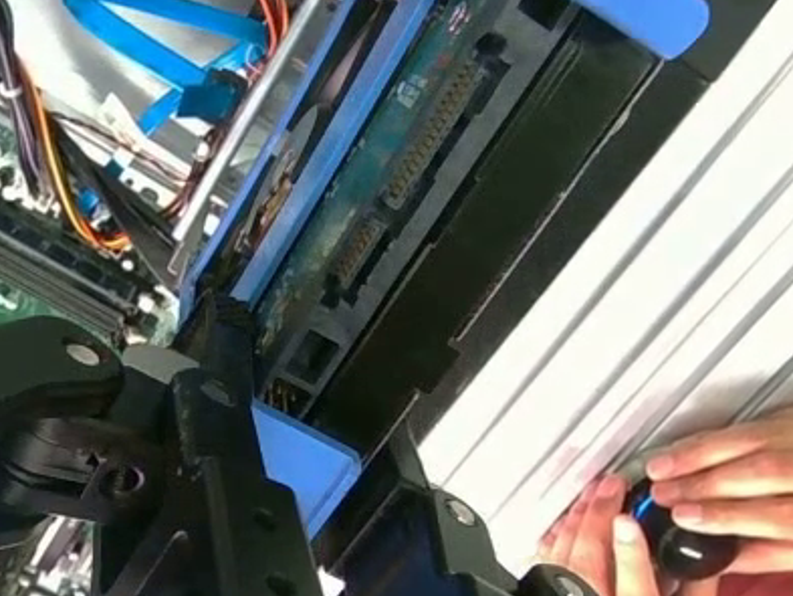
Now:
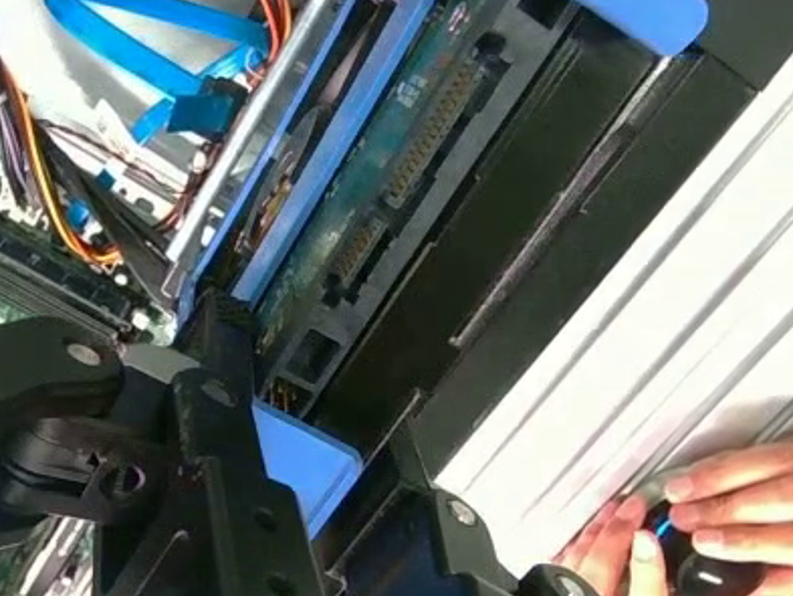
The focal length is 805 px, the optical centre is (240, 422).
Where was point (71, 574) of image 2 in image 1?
[78, 550]
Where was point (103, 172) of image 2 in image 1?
[111, 162]
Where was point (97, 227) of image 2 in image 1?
[106, 214]
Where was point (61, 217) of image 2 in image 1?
[72, 204]
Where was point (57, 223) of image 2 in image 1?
[68, 210]
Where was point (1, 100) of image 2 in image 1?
[16, 93]
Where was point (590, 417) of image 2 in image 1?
[575, 398]
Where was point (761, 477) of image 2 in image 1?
[738, 454]
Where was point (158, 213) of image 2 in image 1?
[162, 201]
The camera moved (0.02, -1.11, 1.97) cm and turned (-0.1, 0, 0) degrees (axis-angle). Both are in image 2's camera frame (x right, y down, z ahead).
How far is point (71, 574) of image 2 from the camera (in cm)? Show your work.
Match in image 1: (78, 550)
Lens distortion: small
Without the rotation = (78, 550) rotated by (0.1, 0, 0) degrees = (78, 549)
Parallax in y = 549 - 574 = -25 px
Pixels from centre = 549 - 422 = 127 px
Depth = (focal length · move down - pixels from centre · move ahead) / parallax = (805 · (-1.11) - 127 · 1.97) / (-25) = (-893.55 - 250.19) / (-25) = -1143.74 / (-25) = 45.7 cm
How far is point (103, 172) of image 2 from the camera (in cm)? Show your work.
Match in image 1: (111, 162)
Lens distortion: small
Without the rotation = (111, 162) rotated by (0.1, 0, 0) degrees = (111, 160)
Parallax in y = 160 - 172 = -12 px
Pixels from centre = 160 - 422 = -262 px
Depth = (focal length · move down - pixels from centre · move ahead) / parallax = (805 · (-1.11) - (-262) · 1.97) / (-12) = (-893.55 - (-516.14)) / (-12) = -377.41 / (-12) = 31.5 cm
